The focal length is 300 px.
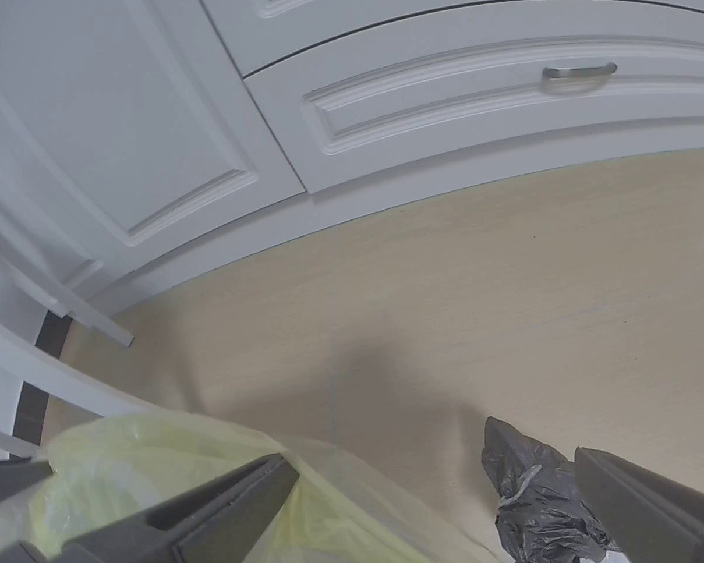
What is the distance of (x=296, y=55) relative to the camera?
0.300 meters

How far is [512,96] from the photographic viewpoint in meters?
0.319

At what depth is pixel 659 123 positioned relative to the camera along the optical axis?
297 millimetres

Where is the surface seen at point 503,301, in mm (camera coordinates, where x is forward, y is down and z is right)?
(318, 22, 173)

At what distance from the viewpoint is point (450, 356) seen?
0.307m

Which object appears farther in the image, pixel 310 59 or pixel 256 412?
pixel 256 412

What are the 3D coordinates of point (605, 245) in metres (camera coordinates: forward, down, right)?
(0.298, -0.053, 0.319)

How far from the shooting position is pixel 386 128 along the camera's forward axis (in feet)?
1.217

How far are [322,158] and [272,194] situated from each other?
0.098 meters

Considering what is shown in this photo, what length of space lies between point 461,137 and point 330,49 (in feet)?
0.656

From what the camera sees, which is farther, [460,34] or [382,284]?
[382,284]

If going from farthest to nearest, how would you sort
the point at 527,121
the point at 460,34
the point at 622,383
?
the point at 527,121 → the point at 460,34 → the point at 622,383

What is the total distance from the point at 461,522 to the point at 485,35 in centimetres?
50.4

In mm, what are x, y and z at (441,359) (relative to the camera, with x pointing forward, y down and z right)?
(310, 85, 95)

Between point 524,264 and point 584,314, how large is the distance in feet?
0.319

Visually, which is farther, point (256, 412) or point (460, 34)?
point (256, 412)

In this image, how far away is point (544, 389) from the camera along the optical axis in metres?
0.244

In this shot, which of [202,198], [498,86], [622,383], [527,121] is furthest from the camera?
[202,198]

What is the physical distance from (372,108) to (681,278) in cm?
44.0

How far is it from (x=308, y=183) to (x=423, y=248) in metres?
0.190

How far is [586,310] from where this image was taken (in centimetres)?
26.6

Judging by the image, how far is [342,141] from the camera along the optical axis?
38.7 centimetres

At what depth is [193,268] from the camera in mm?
588
